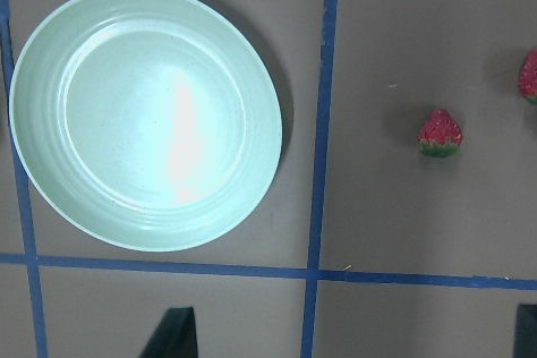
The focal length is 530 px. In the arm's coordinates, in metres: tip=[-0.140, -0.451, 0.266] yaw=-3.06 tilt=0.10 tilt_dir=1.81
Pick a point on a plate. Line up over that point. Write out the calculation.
Plate: pixel (146, 121)
Spot straight below the gripper: (332, 135)
Error right in the image ≈ -0.142 m
Error up in the image ≈ 0.015 m
Image right, in the arm's axes = (cos(yaw), sin(yaw)) = (cos(-3.06), sin(-3.06)) = (-0.997, -0.082)
Image up, in the arm's axes = (-sin(yaw), cos(yaw)) = (0.082, -0.997)
Move = error right × image right + error up × image up = -0.142 × (-0.997, -0.082) + 0.015 × (0.082, -0.997) = (0.143, -0.003) m
Goal = tip + move = (-0.140, -0.451) + (0.143, -0.003) = (0.003, -0.454) m
Distance to move = √(0.143² + (-0.003)²) = 0.143 m
Lined up already (within 0.02 m)? 0.143 ≥ 0.02, so no
